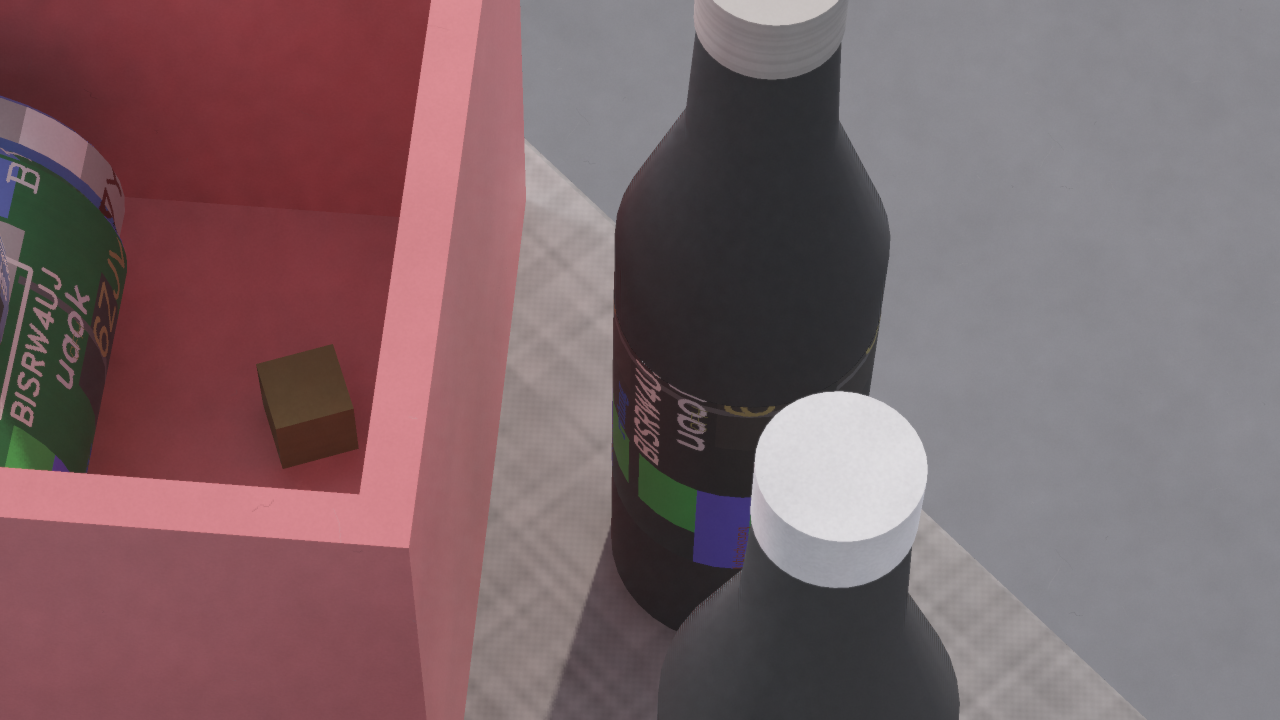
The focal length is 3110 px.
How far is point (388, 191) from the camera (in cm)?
83.1
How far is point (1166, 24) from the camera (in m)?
1.953
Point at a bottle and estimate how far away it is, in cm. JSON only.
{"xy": [735, 290], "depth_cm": 65.1}
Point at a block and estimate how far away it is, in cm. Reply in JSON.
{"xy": [307, 406], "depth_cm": 78.6}
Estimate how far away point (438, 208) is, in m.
0.640
